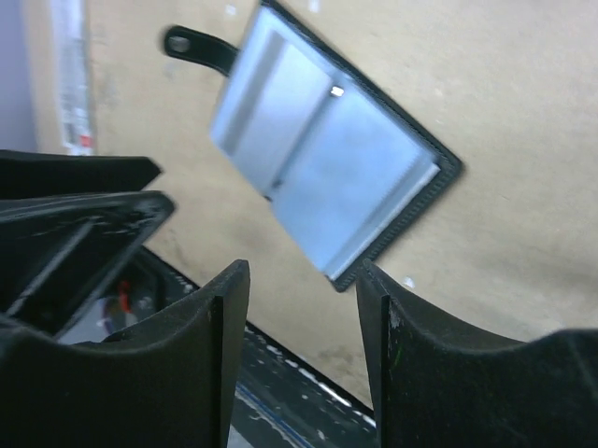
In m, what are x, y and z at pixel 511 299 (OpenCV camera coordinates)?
(0.098, 0.033, 0.172)

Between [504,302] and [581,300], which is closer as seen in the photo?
[581,300]

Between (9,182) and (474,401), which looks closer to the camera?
(474,401)

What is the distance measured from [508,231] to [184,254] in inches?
10.81

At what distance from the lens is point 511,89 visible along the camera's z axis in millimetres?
155

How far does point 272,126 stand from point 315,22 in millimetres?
63

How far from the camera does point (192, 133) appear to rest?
299 millimetres

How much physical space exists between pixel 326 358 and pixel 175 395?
0.671ft

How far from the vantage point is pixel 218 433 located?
0.097 metres

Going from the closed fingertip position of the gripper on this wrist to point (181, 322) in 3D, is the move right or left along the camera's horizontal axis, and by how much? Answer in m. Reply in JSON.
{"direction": "left", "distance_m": 0.027}

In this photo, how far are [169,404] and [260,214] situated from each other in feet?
0.687

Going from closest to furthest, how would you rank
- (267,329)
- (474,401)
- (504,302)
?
(474,401) < (504,302) < (267,329)

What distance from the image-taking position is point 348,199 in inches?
8.06

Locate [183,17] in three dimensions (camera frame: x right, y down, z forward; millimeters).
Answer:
(-93, -161, 276)

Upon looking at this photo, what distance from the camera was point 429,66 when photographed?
0.570 ft

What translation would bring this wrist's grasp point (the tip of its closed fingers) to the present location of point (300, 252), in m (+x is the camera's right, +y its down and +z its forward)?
(-0.002, 0.000, 0.102)

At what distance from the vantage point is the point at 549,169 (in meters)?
0.152

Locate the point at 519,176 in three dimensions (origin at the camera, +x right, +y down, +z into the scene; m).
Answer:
(0.094, -0.023, 0.160)

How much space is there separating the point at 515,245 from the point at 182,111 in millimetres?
260

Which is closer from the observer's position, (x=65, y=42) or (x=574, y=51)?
(x=574, y=51)

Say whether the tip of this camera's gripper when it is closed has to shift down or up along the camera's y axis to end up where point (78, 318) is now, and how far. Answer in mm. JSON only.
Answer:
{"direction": "down", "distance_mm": 25}

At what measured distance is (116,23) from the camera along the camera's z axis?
337mm

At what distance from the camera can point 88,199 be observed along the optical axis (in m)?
0.155

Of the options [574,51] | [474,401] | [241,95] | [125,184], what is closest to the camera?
[474,401]

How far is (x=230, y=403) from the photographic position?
0.111 metres

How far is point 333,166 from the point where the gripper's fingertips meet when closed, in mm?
78

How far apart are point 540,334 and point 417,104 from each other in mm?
124
